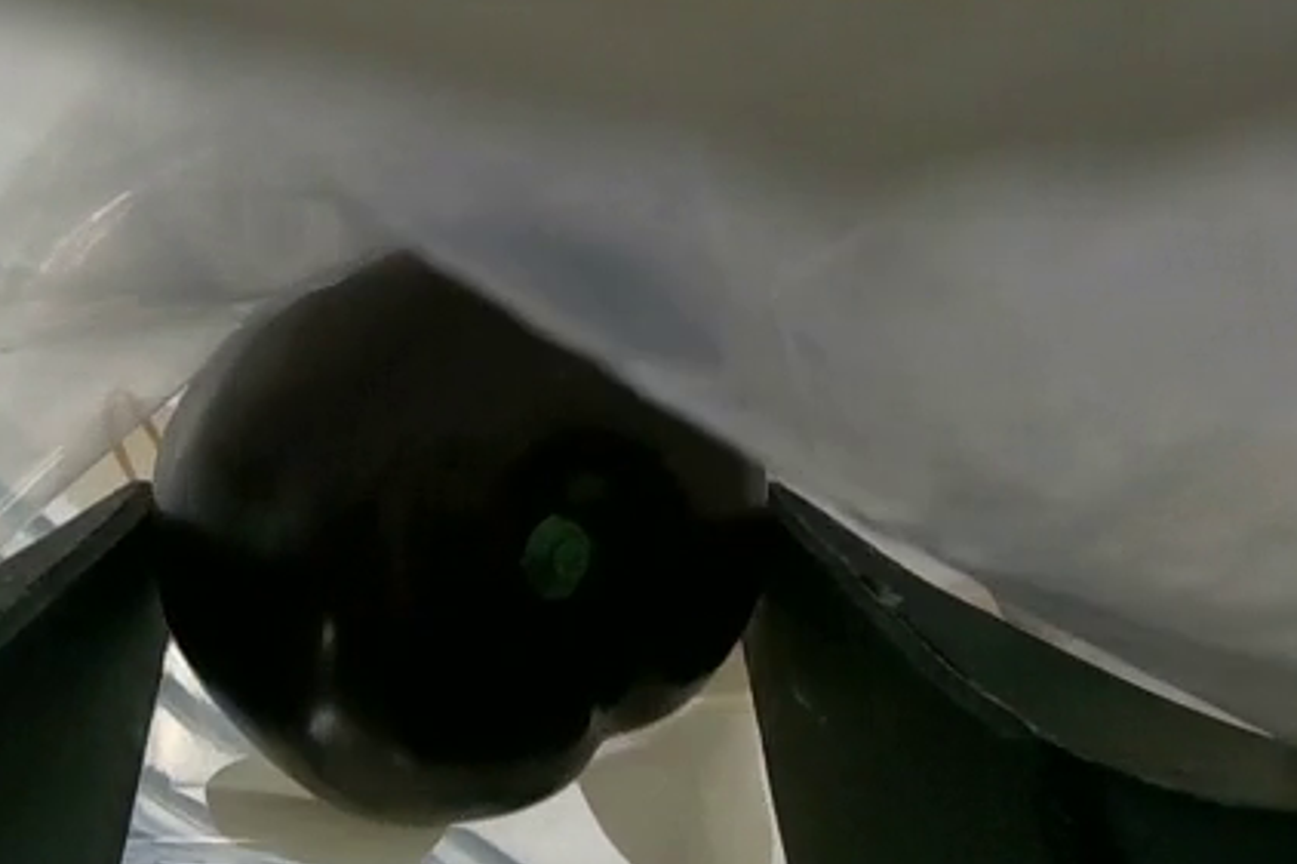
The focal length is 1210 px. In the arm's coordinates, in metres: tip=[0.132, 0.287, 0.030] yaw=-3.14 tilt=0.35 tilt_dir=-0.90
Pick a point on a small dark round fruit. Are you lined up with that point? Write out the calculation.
Small dark round fruit: pixel (477, 567)
Going straight down, the gripper lands at: (452, 496)
Error right in the picture: about 0.011 m
Error up in the picture: about 0.023 m (measured in the arm's xy plane; from this camera angle, the point appears below the landing spot)
Picture right, in the arm's axes = (cos(yaw), sin(yaw)) = (cos(-3.14), sin(-3.14)) = (-1.000, -0.002)
Picture up, in the arm's axes = (-sin(yaw), cos(yaw)) = (0.002, -1.000)
Move = error right * picture right + error up * picture up = 0.011 * (-1.000, -0.002) + 0.023 * (0.002, -1.000) = (-0.011, -0.023) m
New position = tip + move = (0.132, 0.287) + (-0.011, -0.023) = (0.121, 0.264) m
Distance to move = sqrt((-0.011)^2 + (-0.023)^2) = 0.025 m
Lined up (within 0.02 m)? 0.025 >= 0.02, so no
